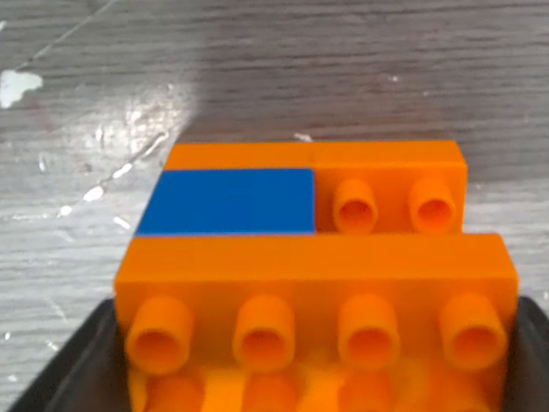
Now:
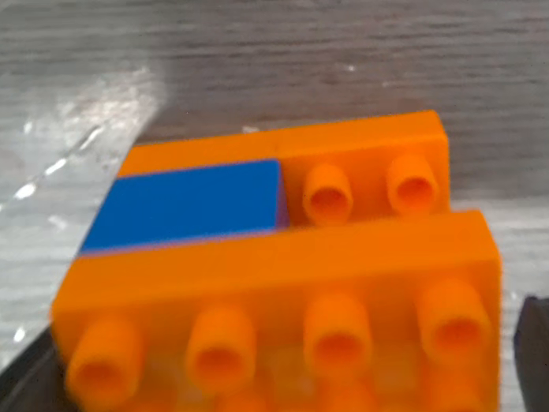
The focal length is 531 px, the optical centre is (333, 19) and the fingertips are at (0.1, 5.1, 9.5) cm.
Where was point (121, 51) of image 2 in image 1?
[186, 64]
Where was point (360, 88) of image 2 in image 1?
[402, 97]
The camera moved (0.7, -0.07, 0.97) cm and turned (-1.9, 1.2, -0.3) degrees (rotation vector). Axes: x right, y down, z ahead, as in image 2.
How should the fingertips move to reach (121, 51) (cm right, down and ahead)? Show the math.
In image 1: (186, 64)
Lens distortion: small
Corrected for the turn = (186, 64) rotated by (1.9, -1.2, 0.3) degrees = (174, 46)
Disparity in x = 174 - 121 = 53 px
Pixels from centre = 174 - 333 = -159 px
Depth = (focal length * move right - pixels from centre * move ahead) / disparity = (531 * 0.7 - (-159) * 0.97) / 53 = (371.7 - (-154.23)) / 53 = 525.93 / 53 = 9.9 cm
Right of the camera = (x - centre x) * depth / focal length = (121 - 333) * 9.9 / 531 = -4.0 cm
Down from the camera = (y - centre y) * depth / focal length = (51 - 19) * 9.9 / 531 = 0.6 cm
From the fingertips = (right, down, depth) - fingertips = (-4.0, 0.6, 9.9) - (0.1, 5.1, 9.5) = (-4.1, -4.5, 0.4) cm
Between the fingers? no
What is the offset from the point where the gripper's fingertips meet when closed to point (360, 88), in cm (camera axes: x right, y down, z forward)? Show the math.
In image 1: (402, 97)
Lens distortion: small
Corrected for the turn = (402, 97) rotated by (1.9, -1.2, 0.3) degrees = (390, 79)
Disparity in x = 390 - 360 = 30 px
Pixels from centre = 390 - 333 = 57 px
Depth = (focal length * move right - pixels from centre * move ahead) / disparity = (531 * 0.7 - 57 * 0.97) / 30 = (371.7 - 55.29) / 30 = 316.41 / 30 = 10.5 cm
Right of the camera = (x - centre x) * depth / focal length = (360 - 333) * 10.5 / 531 = 0.5 cm
Down from the camera = (y - centre y) * depth / focal length = (88 - 19) * 10.5 / 531 = 1.4 cm
From the fingertips = (right, down, depth) - fingertips = (0.5, 1.4, 10.5) - (0.1, 5.1, 9.5) = (0.4, -3.7, 1.0) cm
Between the fingers? no
